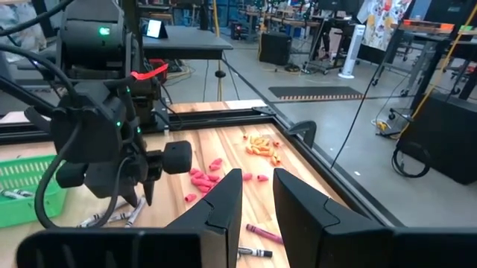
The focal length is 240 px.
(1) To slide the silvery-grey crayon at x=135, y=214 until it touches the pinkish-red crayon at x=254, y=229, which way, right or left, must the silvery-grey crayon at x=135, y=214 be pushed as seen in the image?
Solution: right
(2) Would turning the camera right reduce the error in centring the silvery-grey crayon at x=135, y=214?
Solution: no
